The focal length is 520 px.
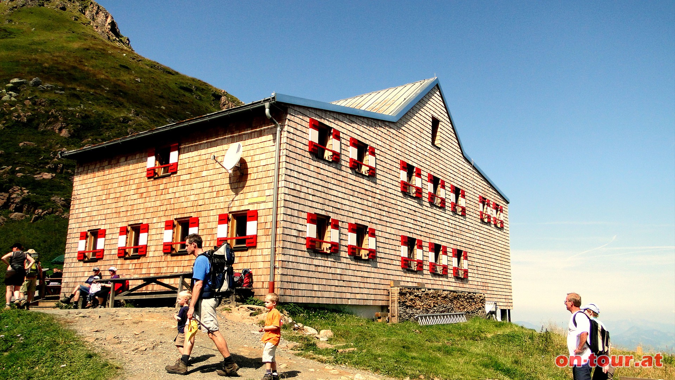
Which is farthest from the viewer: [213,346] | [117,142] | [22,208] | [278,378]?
[22,208]

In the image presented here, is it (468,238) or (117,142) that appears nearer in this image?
(117,142)

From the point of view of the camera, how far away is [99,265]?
19719 mm

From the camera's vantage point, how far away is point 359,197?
1869 centimetres

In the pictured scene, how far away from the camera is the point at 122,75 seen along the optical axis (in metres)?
79.9

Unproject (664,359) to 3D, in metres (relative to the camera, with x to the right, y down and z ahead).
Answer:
(10.52, 5.46, 16.86)

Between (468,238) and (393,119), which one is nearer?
(393,119)

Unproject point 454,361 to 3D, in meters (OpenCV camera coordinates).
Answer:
(2.61, 3.82, 11.68)

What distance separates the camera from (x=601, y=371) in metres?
7.08

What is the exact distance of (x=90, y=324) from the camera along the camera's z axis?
35.8ft

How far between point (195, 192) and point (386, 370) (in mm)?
10079

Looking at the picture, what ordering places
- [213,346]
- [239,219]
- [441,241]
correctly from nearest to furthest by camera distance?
[213,346], [239,219], [441,241]

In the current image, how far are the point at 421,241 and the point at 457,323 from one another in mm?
3662

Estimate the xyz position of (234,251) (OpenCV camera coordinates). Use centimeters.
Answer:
(-311, 185, 1585)

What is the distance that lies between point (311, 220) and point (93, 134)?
4086 cm

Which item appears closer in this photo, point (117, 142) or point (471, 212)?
point (117, 142)

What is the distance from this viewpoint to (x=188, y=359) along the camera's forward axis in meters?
8.45

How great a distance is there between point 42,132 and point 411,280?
41.2 m

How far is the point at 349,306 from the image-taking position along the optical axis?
1758 cm

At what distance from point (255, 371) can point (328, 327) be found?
5.45m

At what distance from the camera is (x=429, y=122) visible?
25.1 metres

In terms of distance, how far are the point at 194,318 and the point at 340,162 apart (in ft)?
34.4

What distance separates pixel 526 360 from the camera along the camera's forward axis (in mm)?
13305
